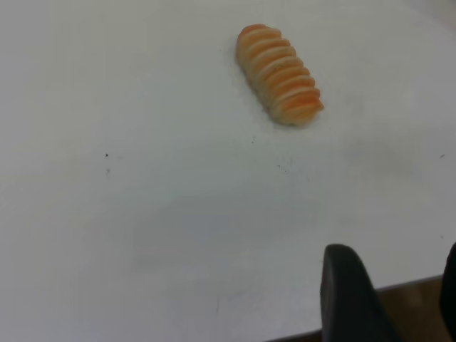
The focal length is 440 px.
**What does the bread measure across in millimetres?**
About 62 millimetres.

**Give me a length estimate for the bread. (in millimetres)**
About 137 millimetres.

**What distance is the bread from the camera at in millimetres?**
About 491 millimetres.

